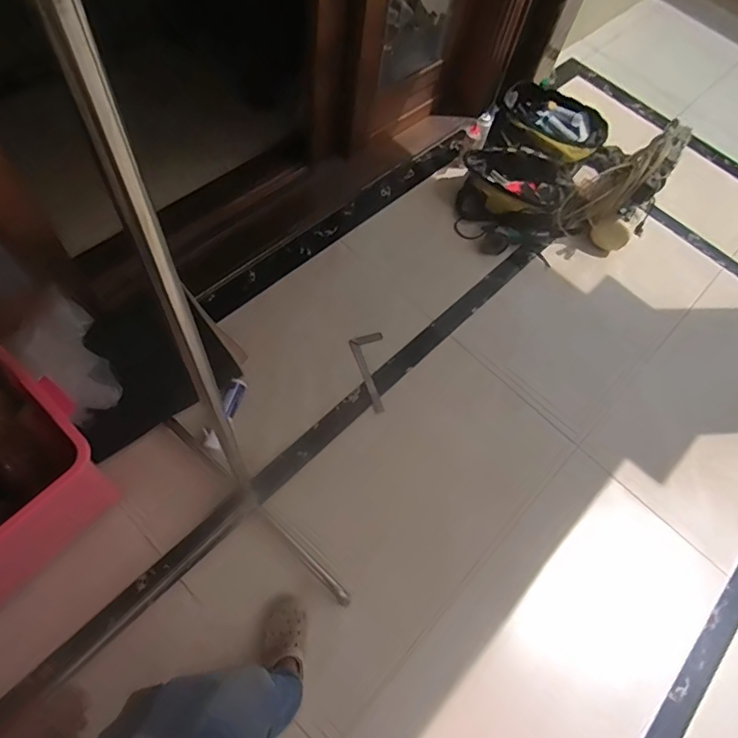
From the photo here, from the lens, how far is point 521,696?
1.65 m

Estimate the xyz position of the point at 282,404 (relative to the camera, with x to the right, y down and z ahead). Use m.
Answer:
(-0.294, 0.119, 1.694)

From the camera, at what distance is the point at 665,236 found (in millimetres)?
2125

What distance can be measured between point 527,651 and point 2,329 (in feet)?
6.49

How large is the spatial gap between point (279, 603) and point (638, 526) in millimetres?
1217

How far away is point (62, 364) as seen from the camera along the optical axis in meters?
1.52

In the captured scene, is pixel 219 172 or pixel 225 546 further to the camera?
pixel 219 172

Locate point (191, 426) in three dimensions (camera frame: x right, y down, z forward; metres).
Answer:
(-0.571, 0.184, 1.608)

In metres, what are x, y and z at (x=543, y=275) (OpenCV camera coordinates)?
(0.737, -0.395, 2.115)

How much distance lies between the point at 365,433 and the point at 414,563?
43.7 cm

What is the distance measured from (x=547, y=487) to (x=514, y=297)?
2.742ft

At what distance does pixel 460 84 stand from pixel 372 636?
2239 millimetres

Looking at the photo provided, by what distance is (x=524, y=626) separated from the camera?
1788 millimetres

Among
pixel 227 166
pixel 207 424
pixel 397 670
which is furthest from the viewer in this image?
pixel 227 166

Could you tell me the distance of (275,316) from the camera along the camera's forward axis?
1.88 meters

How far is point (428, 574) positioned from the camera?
153.1 centimetres

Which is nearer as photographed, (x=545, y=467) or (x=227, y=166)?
(x=545, y=467)

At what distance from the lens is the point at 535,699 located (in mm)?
1621

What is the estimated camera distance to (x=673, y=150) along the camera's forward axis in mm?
1935

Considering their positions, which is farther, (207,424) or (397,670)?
(207,424)

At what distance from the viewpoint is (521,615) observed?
71.75 inches

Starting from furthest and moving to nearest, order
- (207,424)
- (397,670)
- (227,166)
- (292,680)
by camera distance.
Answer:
(227,166) → (207,424) → (397,670) → (292,680)

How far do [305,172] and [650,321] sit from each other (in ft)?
5.08
